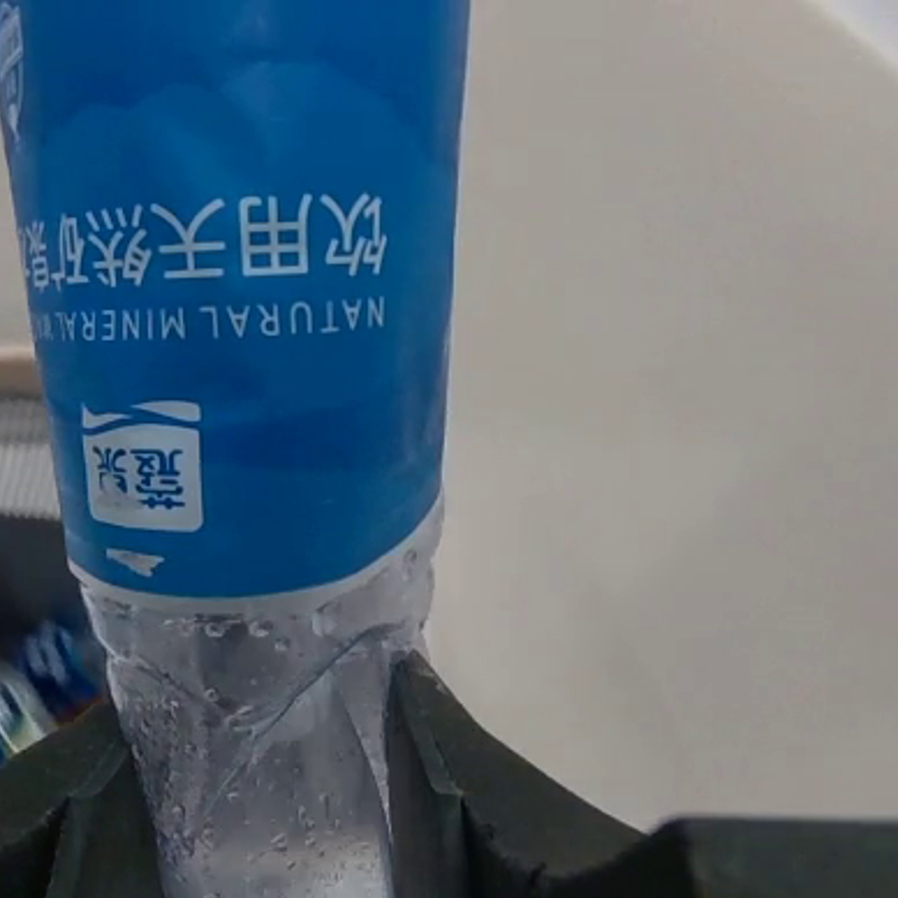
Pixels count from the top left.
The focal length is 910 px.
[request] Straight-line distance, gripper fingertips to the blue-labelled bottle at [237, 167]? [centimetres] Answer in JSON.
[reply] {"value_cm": 8.7}
